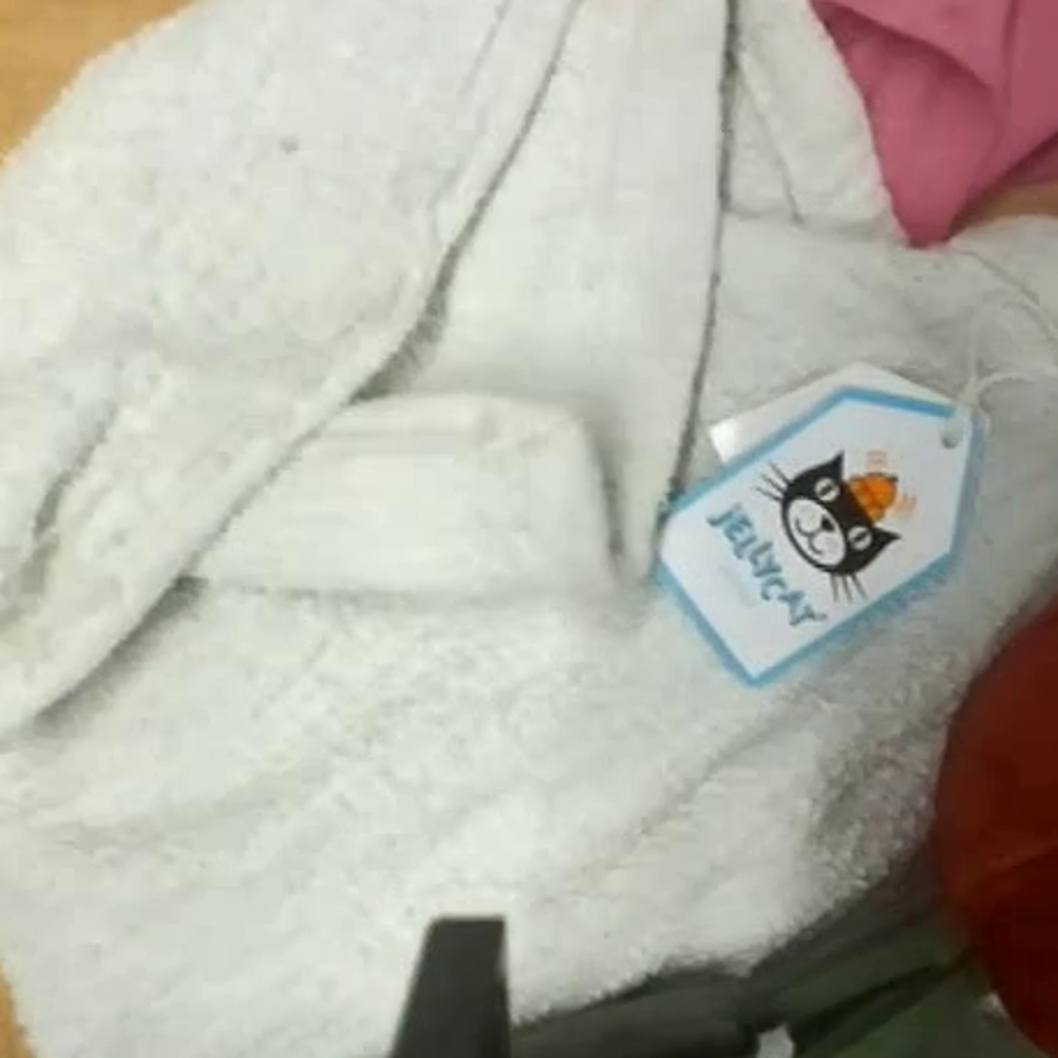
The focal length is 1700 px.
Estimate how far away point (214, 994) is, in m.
0.268
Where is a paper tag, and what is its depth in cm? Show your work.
Pixel: (799, 542)
Endpoints: (675, 595), (950, 423)
Apparent size = sqrt((950 - 675)^2 + (595 - 423)^2) = 324 px
Real size ≈ 4.9 cm
Distance = focal length * real size / apparent size = 1700 * 4.9 / 324 = 25.7 cm
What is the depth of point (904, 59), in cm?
25.4
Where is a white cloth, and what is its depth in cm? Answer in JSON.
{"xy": [429, 230], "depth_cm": 24.8}
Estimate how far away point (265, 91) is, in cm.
25.2
